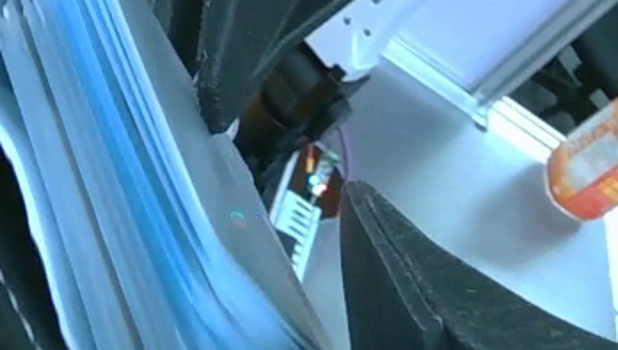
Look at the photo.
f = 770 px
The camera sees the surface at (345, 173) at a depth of 776 mm.
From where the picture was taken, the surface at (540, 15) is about 911 mm away.
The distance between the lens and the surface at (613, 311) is 917 mm.
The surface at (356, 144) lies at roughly 827 mm from the camera.
